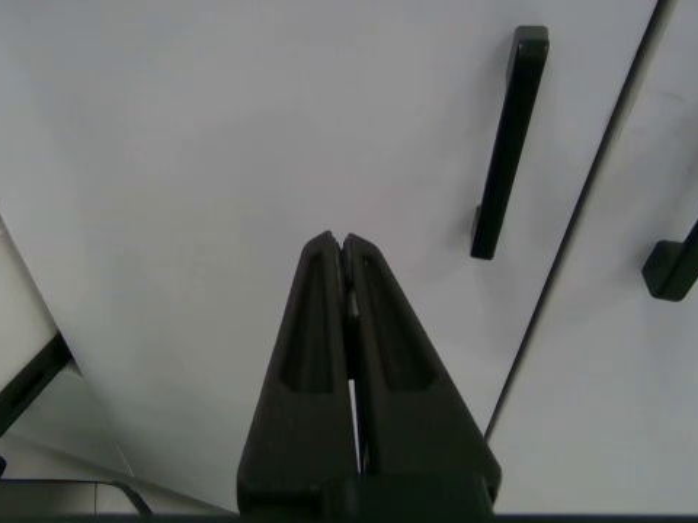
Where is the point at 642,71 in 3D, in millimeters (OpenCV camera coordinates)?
(104, -68, 176)

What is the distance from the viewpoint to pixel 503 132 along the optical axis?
18.1 centimetres

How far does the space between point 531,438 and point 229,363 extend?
0.219 m

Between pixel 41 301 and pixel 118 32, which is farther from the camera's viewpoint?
pixel 41 301

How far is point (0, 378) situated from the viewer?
393 millimetres

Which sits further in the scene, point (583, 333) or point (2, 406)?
point (2, 406)

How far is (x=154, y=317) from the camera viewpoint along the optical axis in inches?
13.88

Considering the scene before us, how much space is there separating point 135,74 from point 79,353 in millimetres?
311

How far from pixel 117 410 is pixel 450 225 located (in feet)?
1.387

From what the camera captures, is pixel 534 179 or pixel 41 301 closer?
pixel 534 179

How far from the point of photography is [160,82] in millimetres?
224

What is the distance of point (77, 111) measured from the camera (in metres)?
0.251

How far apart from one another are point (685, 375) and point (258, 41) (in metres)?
0.266

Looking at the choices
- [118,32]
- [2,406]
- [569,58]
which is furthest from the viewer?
[2,406]

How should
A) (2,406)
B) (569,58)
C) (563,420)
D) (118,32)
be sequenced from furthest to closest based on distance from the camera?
(2,406) > (563,420) > (118,32) > (569,58)

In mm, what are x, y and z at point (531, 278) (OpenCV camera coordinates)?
(89, 8, 238)

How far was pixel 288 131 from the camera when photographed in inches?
8.74

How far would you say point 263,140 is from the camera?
229 millimetres

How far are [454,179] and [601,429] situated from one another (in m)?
0.192

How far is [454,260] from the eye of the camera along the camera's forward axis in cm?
24.2

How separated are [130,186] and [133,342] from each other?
167 mm

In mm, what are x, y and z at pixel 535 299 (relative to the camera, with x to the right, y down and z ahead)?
(94, 20, 245)

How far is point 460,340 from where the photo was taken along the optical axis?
0.276m
